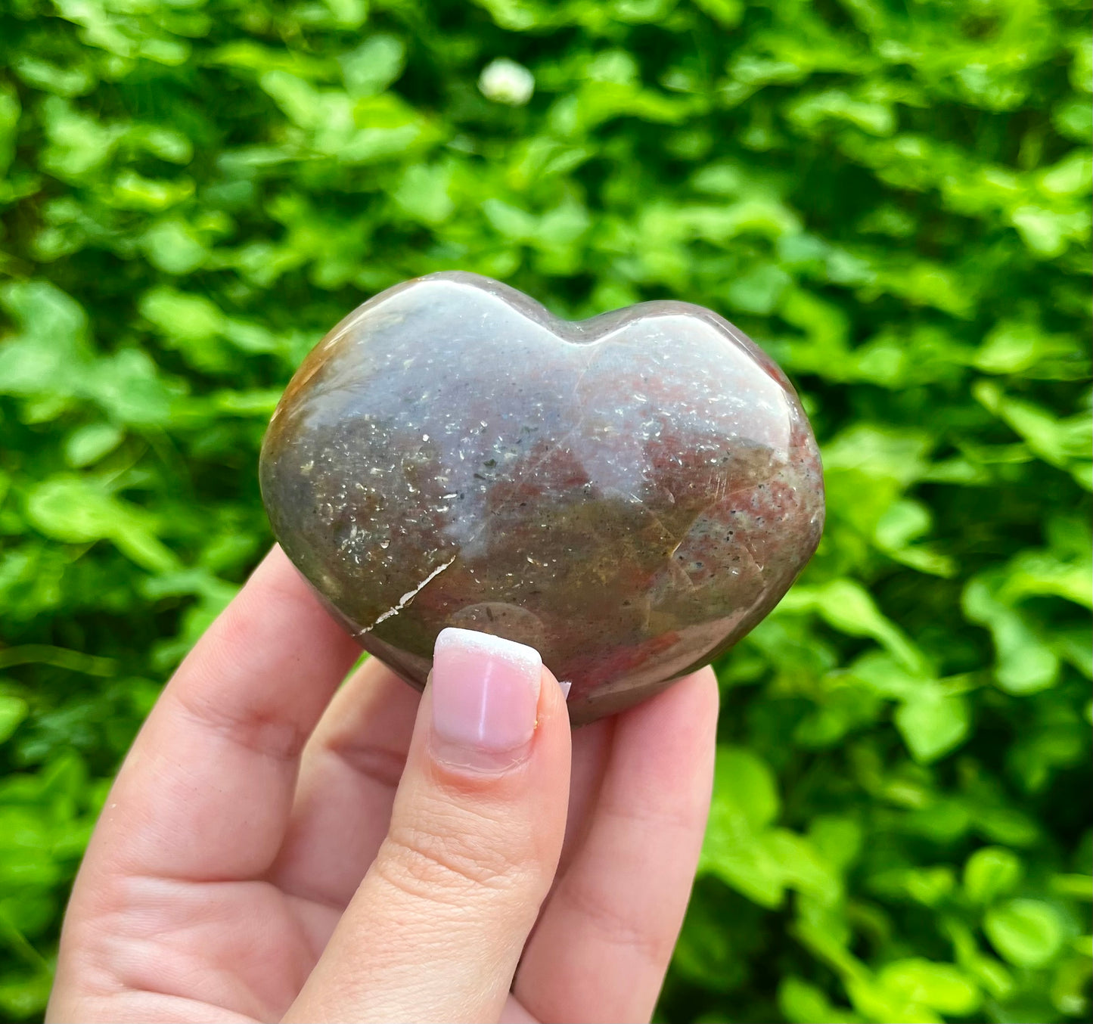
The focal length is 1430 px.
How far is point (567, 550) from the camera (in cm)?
16.9
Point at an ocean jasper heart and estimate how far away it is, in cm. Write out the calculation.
Location: (545, 483)
Endpoints: (265, 444), (821, 518)
Apparent span = sqrt((821 - 265)^2 + (518 - 444)^2) = 561 px
Real span: about 6.7 cm
Distance from the camera = focal length * real span / apparent span = 1430 * 6.7 / 561 = 17.1 cm
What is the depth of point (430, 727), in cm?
16.2
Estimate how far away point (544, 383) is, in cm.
17.2
